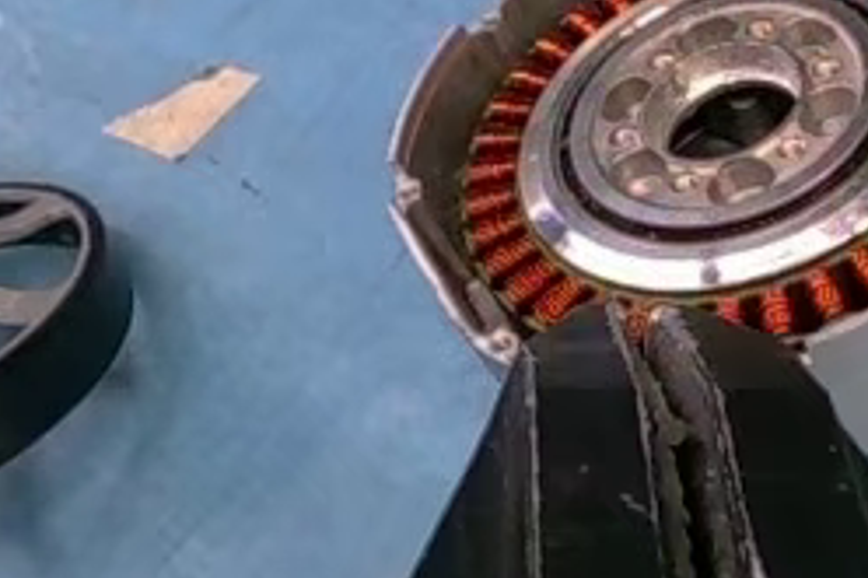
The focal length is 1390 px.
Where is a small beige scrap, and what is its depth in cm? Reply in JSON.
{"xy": [169, 124], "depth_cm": 27.4}
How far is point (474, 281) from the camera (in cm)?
17.0
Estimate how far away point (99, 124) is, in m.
0.28
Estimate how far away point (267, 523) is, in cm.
20.3
